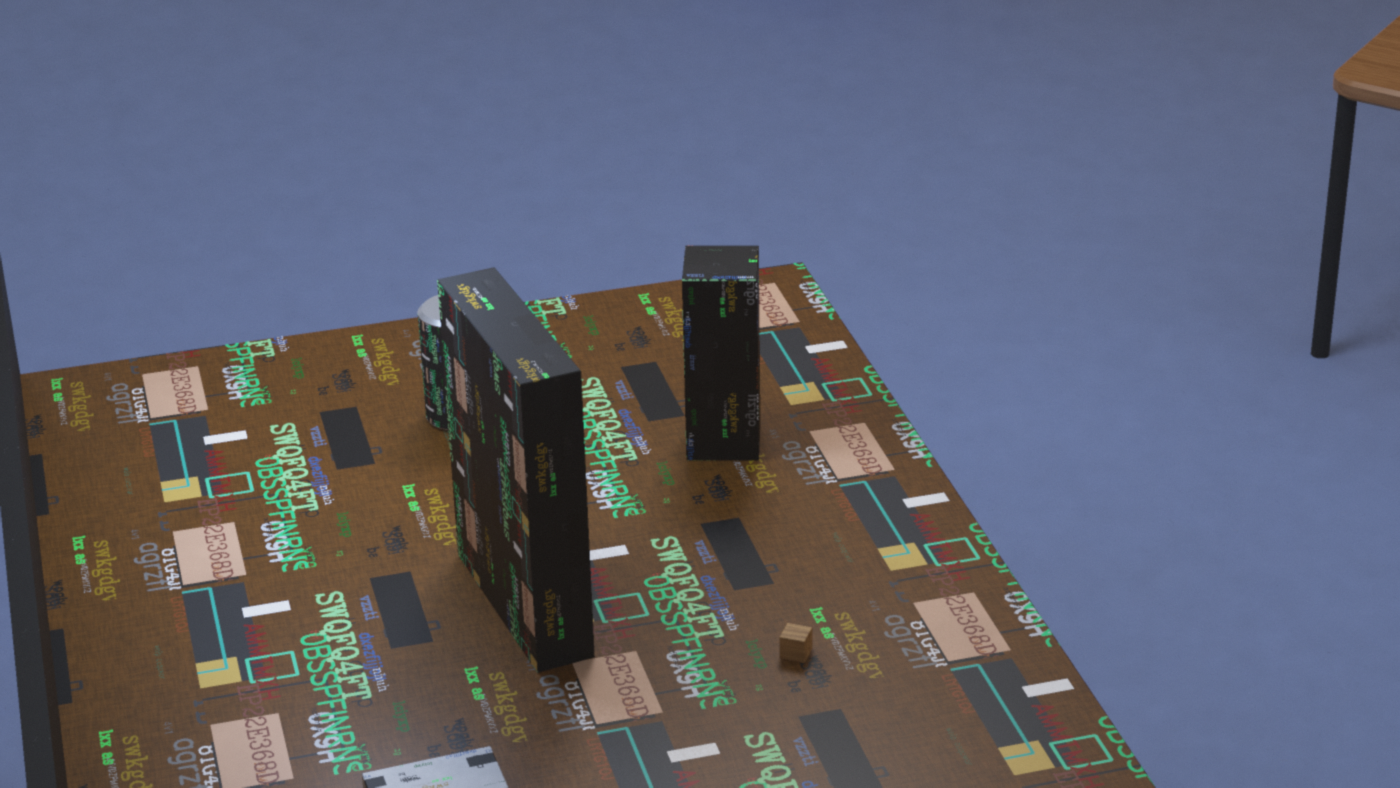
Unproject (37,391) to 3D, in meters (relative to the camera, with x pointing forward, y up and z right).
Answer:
(2.725, 0.002, -0.661)

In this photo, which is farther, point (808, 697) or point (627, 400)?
point (627, 400)

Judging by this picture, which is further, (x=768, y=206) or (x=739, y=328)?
(x=768, y=206)

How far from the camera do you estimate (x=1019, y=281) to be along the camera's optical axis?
4.397 meters

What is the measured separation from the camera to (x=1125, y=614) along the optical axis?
3.582 m

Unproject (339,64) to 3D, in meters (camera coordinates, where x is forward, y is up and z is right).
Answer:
(5.219, 0.630, -0.689)

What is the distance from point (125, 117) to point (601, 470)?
269.6 centimetres

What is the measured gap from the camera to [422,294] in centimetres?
439.7

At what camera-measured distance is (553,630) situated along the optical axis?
89.77 inches

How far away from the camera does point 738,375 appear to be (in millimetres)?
2537

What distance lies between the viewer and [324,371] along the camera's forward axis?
2.749 m

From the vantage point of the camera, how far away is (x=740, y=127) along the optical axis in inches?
194.22

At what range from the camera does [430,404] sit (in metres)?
2.634

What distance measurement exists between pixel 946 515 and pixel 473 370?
19.22 inches

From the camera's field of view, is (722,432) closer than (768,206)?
Yes

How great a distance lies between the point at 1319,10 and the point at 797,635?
11.162 feet

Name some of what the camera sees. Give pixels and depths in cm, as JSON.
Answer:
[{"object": "box", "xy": [721, 352], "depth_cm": 252.6}]

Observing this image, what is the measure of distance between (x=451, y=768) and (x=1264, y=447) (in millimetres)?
2072
